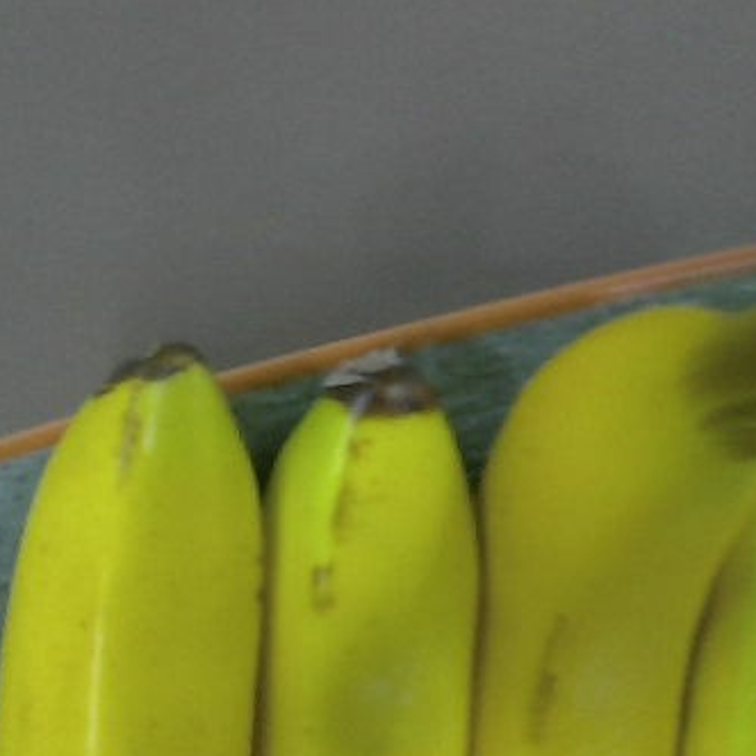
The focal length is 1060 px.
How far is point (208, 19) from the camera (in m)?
0.23
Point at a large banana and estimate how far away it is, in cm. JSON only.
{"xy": [130, 638], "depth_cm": 15.2}
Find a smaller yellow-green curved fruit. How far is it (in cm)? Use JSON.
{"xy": [370, 506], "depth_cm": 15.9}
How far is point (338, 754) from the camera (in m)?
0.16
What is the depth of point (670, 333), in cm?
14.1
